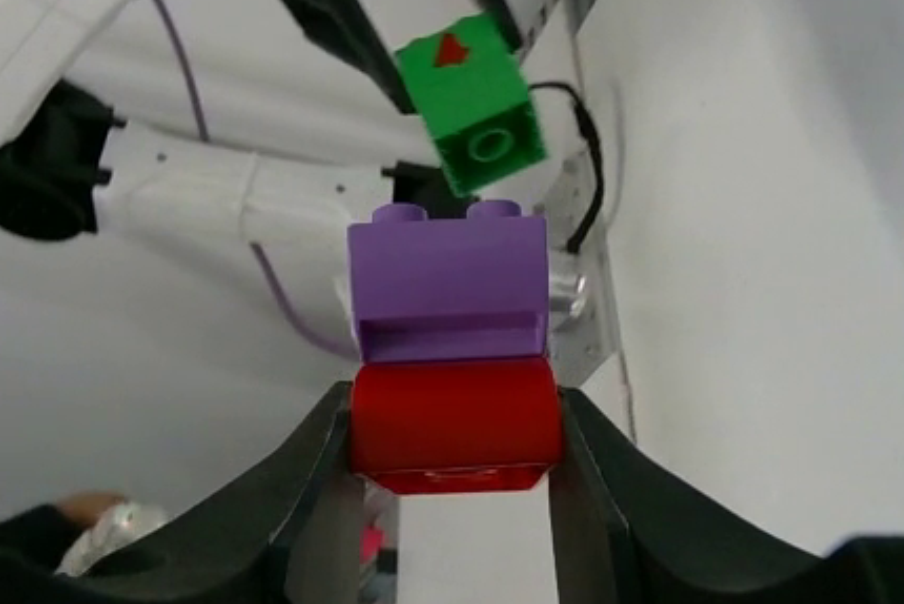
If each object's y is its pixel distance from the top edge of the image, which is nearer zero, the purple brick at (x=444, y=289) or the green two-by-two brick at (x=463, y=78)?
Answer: The green two-by-two brick
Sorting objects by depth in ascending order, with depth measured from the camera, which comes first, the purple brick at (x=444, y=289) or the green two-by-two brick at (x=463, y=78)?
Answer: The purple brick
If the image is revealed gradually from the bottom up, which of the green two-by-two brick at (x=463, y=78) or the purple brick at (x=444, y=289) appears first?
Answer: The purple brick
